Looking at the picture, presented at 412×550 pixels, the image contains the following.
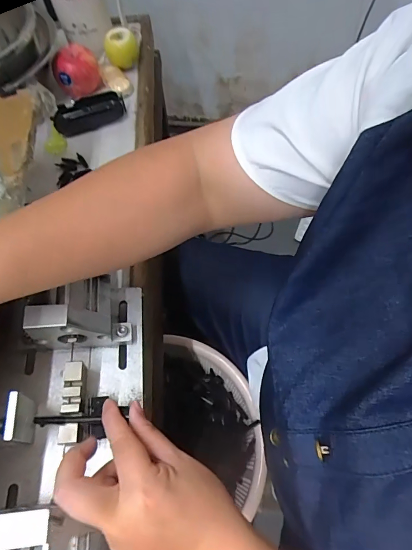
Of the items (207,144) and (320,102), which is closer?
(320,102)

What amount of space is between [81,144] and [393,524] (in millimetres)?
577

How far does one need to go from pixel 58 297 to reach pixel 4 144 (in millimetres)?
188

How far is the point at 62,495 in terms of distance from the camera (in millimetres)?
223

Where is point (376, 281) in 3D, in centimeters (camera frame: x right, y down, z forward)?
(10.3, 0.4, 21.3)

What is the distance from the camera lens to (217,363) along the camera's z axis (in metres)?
0.576

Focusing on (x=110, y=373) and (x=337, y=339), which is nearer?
(x=337, y=339)

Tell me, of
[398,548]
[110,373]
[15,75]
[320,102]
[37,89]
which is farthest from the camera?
[15,75]

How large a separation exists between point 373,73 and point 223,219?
160mm

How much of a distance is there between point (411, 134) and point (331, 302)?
108 millimetres

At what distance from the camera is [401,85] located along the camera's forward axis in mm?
163

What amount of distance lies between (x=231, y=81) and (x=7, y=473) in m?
1.208

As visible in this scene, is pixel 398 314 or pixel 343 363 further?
pixel 343 363

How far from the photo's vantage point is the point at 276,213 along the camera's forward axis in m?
0.289

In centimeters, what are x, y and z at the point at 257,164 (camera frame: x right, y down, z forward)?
(3.7, -7.9, 25.3)

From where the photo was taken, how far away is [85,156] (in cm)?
55.3

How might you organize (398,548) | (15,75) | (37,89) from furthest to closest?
(15,75)
(37,89)
(398,548)

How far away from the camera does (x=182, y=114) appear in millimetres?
1456

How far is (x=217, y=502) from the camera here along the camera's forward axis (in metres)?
0.255

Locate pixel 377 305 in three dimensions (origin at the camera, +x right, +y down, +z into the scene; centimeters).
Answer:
(10.2, 1.8, 21.1)

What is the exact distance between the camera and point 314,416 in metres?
0.235

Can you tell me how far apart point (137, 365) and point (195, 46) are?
3.311 ft

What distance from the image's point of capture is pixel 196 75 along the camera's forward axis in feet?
3.920
